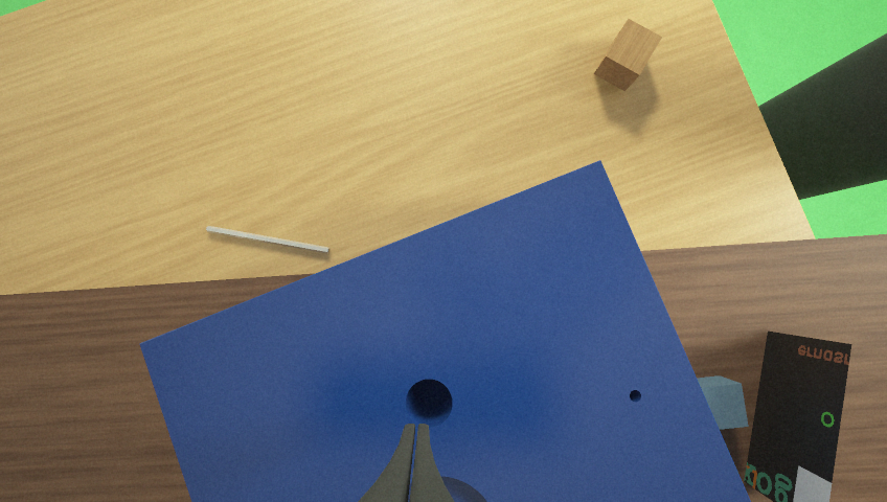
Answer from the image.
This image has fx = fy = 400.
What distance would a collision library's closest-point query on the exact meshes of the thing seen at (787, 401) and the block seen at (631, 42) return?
16 cm

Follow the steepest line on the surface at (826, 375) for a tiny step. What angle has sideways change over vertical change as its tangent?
0 deg

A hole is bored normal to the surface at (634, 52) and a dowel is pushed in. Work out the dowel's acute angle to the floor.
90 deg

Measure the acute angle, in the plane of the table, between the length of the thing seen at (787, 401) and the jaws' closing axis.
78 deg

